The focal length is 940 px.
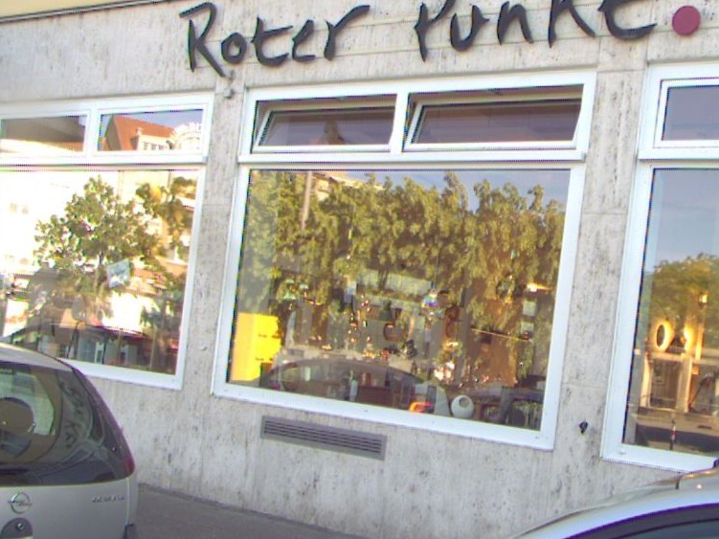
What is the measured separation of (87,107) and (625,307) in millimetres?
5933

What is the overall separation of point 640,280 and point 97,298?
729 centimetres

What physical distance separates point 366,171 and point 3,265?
4.66 m

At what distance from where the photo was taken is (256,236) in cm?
863

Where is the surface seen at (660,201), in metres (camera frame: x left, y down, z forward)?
(-2.15, -0.46, 6.68)

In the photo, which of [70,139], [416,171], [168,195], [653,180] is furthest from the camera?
[168,195]

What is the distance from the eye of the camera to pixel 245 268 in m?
8.47

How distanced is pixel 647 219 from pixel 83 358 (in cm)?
580

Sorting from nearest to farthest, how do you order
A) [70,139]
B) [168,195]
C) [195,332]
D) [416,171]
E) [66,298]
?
[416,171] → [195,332] → [66,298] → [70,139] → [168,195]

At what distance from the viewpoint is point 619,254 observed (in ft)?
20.8

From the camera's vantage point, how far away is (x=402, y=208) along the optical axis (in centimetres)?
1636

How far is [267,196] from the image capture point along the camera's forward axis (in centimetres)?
875

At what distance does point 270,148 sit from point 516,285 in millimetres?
5453

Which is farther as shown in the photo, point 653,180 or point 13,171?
point 13,171

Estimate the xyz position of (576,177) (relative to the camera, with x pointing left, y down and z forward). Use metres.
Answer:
(-1.53, -0.61, 6.62)

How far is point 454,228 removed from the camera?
17.8 metres

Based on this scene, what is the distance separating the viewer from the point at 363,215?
14.3 metres

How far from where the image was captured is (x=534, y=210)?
458 inches

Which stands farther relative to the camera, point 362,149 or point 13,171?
point 13,171

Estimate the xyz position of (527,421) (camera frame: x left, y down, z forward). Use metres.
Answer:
(-1.30, 1.13, 7.15)

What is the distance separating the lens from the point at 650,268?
258 inches

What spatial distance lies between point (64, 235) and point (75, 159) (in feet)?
6.29

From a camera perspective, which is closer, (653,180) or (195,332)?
(653,180)
